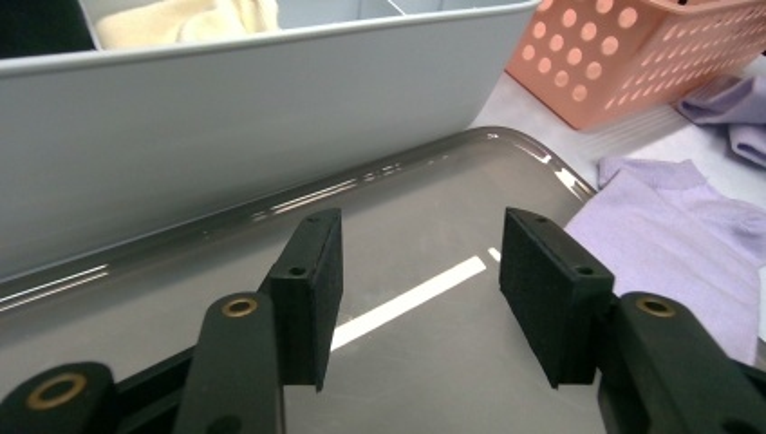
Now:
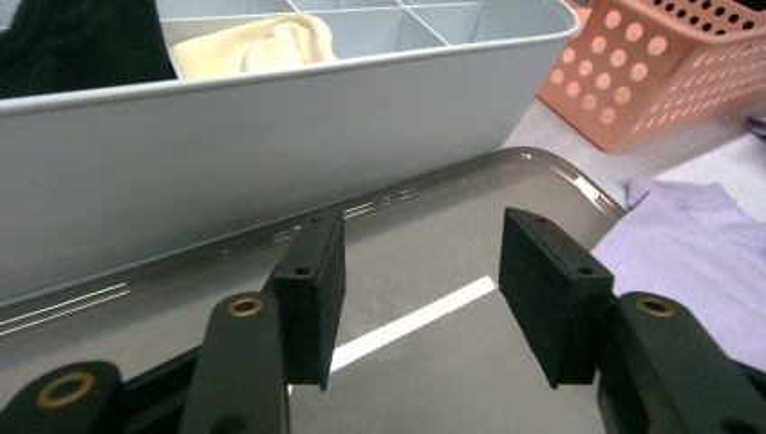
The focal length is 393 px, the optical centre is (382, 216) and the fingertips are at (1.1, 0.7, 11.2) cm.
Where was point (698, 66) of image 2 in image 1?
[669, 38]
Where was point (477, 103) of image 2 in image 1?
[440, 80]
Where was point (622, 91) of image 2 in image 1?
[593, 66]
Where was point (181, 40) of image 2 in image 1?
[109, 13]
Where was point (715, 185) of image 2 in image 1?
[686, 163]
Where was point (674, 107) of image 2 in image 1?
[647, 83]
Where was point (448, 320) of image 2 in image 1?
[433, 305]
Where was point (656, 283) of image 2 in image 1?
[624, 265]
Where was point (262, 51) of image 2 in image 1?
[200, 25]
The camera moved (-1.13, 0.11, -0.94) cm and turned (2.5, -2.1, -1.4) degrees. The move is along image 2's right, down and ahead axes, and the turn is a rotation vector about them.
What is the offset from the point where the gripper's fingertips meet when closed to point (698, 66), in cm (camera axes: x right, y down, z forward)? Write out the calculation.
In image 1: (669, 38)
Lens distortion: small
With the camera's turn undone = (669, 38) rotated by (-2.5, 2.1, 1.4) degrees = (690, 61)
Parallax in x = 690 − 698 = -8 px, too small to triangulate
Depth by eye ≈ 21.2 cm
Right of the camera ≈ 17.3 cm
Down from the camera ≈ -8.2 cm
From the fingertips = (right, down, depth) − fingertips = (17.3, -8.2, 21.2) − (1.1, 0.7, 11.2) = (16.2, -8.9, 10.0) cm
Would the fingertips close on that exact spot? no
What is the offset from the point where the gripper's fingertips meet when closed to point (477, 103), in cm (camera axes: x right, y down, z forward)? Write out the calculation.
In image 1: (440, 80)
Lens distortion: small
With the camera's turn undone = (440, 80) rotated by (-2.5, 2.1, 1.4) degrees = (457, 100)
Parallax in x = 457 − 477 = -20 px
Pixels from centre = 457 − 382 = 75 px
Depth = (focal length × move right − pixels from centre × move ahead) / parallax = (393 × (-1.13) − 75 × (-0.94)) / (-20) = (-444.09 − (-70.5)) / (-20) = -373.59 / (-20) = 18.7 cm
Right of the camera = (x − centre x) × depth / focal length = (477 − 382) × 18.7 / 393 = 4.5 cm
Down from the camera = (y − centre y) × depth / focal length = (103 − 216) × 18.7 / 393 = -5.4 cm
From the fingertips = (right, down, depth) − fingertips = (4.5, -5.4, 18.7) − (1.1, 0.7, 11.2) = (3.4, -6.1, 7.5) cm
Would the fingertips close on that exact spot? no
